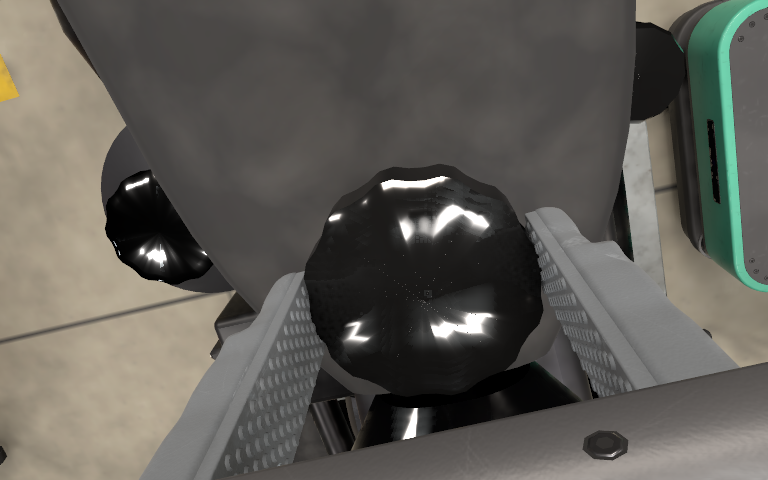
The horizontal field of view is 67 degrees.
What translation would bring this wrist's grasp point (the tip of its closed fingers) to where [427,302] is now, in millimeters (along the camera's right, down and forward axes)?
(0, 7, -17)

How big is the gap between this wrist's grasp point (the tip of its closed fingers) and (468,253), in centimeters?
2.6

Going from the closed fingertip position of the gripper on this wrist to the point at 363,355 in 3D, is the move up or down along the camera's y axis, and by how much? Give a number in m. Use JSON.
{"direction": "down", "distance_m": 0.023}

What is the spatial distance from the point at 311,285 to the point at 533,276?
0.065 metres

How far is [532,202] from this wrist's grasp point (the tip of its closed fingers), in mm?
76

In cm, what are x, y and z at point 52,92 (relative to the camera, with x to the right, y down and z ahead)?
(-66.3, -29.5, 116.3)

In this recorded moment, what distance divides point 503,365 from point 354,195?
0.226 ft

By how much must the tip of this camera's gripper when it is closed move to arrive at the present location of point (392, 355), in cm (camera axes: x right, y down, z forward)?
(-1.0, 2.3, -1.0)

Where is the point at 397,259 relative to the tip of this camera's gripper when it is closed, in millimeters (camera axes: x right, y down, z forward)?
(-8, -6, -20)

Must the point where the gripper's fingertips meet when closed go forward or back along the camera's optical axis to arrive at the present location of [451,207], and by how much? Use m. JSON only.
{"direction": "back", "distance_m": 0.025}

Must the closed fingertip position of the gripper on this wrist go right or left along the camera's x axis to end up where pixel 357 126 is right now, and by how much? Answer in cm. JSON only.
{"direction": "left", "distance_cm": 2.2}

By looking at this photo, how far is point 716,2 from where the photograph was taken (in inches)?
37.40

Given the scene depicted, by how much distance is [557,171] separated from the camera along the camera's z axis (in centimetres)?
23.3

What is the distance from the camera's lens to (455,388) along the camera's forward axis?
0.592 ft

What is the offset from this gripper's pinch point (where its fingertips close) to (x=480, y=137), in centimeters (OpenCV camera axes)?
(2.5, -5.1, 4.1)

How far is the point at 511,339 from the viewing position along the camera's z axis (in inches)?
6.80

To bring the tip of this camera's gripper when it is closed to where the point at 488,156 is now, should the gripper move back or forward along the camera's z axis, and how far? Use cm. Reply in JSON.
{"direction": "forward", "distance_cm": 4.4}

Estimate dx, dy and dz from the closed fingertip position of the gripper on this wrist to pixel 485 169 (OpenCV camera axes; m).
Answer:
(0.028, -0.040, 0.047)

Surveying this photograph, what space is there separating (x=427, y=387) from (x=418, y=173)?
66mm

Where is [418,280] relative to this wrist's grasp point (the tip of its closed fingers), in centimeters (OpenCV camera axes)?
(-0.2, 0.0, -1.9)
